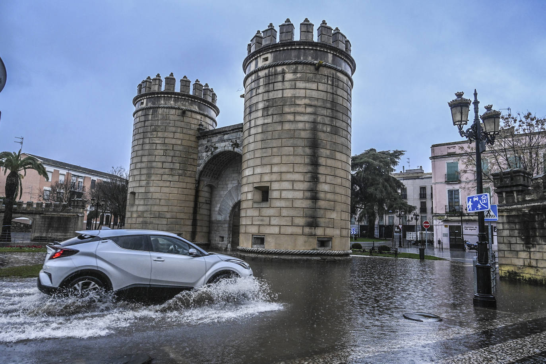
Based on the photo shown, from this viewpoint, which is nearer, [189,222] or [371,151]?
[189,222]

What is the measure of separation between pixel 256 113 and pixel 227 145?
16.5 ft

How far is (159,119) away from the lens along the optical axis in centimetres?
2203

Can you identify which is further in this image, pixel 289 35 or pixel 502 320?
pixel 289 35

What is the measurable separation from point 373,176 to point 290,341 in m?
35.8

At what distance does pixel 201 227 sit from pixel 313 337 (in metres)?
18.8

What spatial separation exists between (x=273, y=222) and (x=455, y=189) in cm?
2882

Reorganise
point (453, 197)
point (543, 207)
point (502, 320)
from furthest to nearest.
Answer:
1. point (453, 197)
2. point (543, 207)
3. point (502, 320)

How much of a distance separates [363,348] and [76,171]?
6155 centimetres

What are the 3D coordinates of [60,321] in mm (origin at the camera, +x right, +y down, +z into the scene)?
(-2867, 1886, 4816)

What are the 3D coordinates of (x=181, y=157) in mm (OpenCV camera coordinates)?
(-5684, -1535, 22047)

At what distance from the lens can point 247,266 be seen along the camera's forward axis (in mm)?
7020

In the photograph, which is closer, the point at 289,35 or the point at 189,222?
the point at 289,35

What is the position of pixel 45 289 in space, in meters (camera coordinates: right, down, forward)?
(-3.50, 1.65, 5.48)

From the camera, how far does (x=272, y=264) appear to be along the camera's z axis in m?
13.1

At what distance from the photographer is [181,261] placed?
245 inches

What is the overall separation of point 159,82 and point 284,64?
9.93 m

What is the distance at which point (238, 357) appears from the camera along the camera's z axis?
3.74m

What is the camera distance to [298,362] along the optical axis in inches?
143

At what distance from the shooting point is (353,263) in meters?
14.3

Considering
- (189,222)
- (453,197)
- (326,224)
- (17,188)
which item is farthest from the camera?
(453,197)

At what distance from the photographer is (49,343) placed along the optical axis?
3977 millimetres

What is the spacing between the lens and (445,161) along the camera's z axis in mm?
37625
